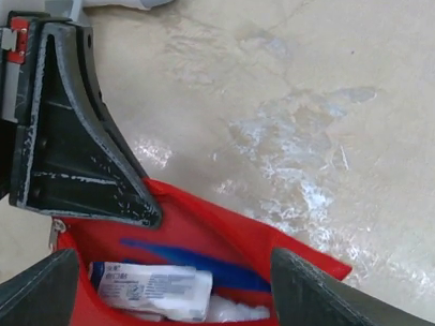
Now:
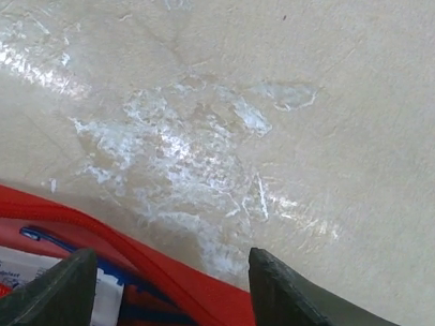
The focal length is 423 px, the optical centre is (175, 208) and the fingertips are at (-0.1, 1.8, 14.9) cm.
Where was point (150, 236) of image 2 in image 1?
[271, 183]
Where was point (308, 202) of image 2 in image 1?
[376, 158]
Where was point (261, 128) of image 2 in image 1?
[341, 115]
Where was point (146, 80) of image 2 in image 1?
[268, 96]
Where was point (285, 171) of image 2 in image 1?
[359, 139]
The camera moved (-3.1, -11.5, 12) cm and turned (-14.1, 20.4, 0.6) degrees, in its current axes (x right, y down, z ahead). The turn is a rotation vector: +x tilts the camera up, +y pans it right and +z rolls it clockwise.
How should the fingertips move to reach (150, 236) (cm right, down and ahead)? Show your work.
Match in image 1: (271, 183)
Lens distortion: small
Corrected for the turn = (271, 183) rotated by (14.1, -20.4, -0.6) degrees = (118, 75)
Parallax in y = 75 - 236 = -161 px
Pixels from centre = 75 - 208 = -133 px
Depth = (focal length · move down - pixels from centre · move ahead) / parallax = (423 · (-11.5) - (-133) · 12) / (-161) = (-4864.5 - (-1596)) / (-161) = -3268.5 / (-161) = 20.3 cm
Right of the camera = (x - centre x) · depth / focal length = (150 - 175) · 20.3 / 423 = -1.2 cm
Down from the camera = (y - centre y) · depth / focal length = (236 - 208) · 20.3 / 423 = 1.3 cm
Offset = (right, down, depth) - fingertips = (-1.2, 1.3, 20.3) - (-0.1, 1.8, 14.9) = (-1.1, -0.5, 5.4) cm
Between the fingers? no
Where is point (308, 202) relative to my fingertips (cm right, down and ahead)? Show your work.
Match in image 1: (376, 158)
Lens distortion: small
Corrected for the turn = (376, 158) rotated by (14.1, -20.4, -0.6) degrees = (217, 55)
Parallax in y = 55 - 202 = -147 px
Pixels from centre = 55 - 208 = -153 px
Depth = (focal length · move down - pixels from centre · move ahead) / parallax = (423 · (-11.5) - (-153) · 12) / (-147) = (-4864.5 - (-1836)) / (-147) = -3028.5 / (-147) = 20.6 cm
Right of the camera = (x - centre x) · depth / focal length = (308 - 175) · 20.6 / 423 = 6.5 cm
Down from the camera = (y - centre y) · depth / focal length = (202 - 208) · 20.6 / 423 = -0.3 cm
Offset = (right, down, depth) - fingertips = (6.5, -0.3, 20.6) - (-0.1, 1.8, 14.9) = (6.6, -2.1, 5.7) cm
Between the fingers? no
